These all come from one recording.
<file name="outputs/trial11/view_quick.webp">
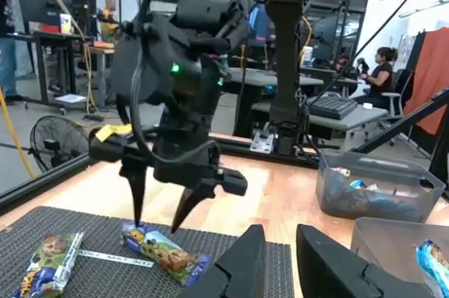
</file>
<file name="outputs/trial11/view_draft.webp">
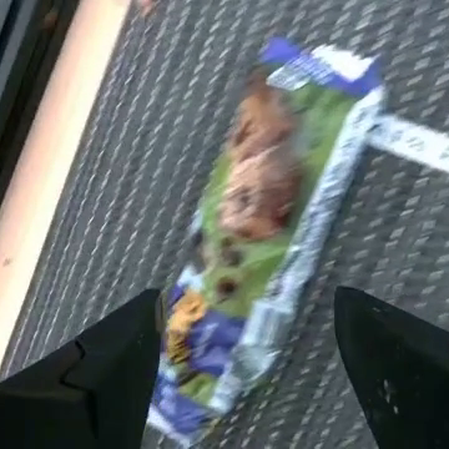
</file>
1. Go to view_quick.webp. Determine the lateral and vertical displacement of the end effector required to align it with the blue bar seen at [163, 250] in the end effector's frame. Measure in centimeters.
left by 10.6 / down by 14.1
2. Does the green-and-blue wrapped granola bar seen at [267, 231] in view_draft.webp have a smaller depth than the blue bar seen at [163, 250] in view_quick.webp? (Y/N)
Y
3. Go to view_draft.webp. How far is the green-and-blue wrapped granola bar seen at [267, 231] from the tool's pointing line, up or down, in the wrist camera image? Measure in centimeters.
up by 1.4
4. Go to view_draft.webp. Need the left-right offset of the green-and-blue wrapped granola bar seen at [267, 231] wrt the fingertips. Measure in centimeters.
right by 0.7
